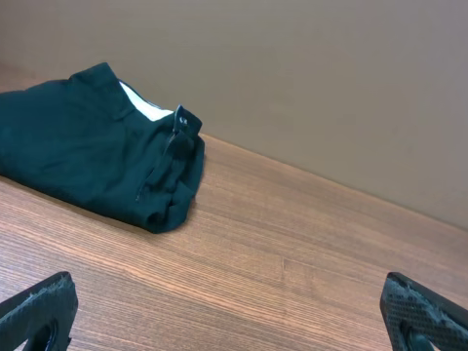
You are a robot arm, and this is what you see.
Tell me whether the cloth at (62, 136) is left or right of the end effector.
left
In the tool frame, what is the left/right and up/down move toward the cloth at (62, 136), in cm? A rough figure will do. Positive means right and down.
[-20, 5]
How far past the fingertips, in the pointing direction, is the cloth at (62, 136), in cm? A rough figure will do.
29
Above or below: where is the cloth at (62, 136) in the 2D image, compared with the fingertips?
above
